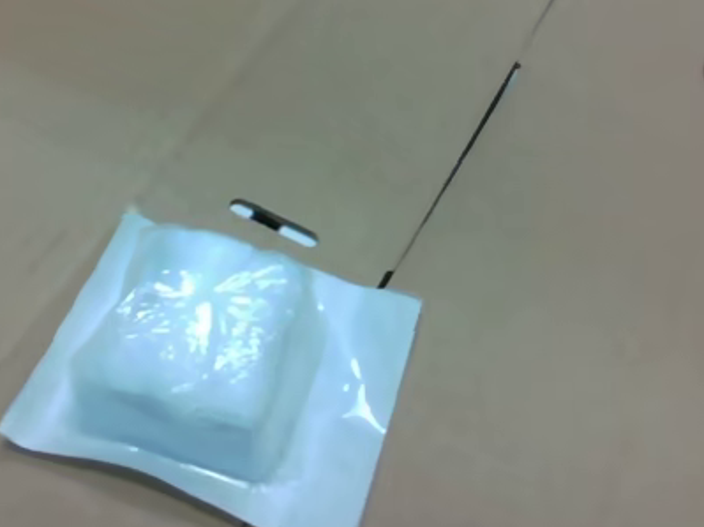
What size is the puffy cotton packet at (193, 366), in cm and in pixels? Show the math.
True size ≈ 8.7 cm
Edge pixels: (62, 323), (384, 429)
Apparent size = √((384 - 62)² + (429 - 323)²) = 339 px
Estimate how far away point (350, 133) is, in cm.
33.6
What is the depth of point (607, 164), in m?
0.337
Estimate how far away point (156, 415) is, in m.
0.251
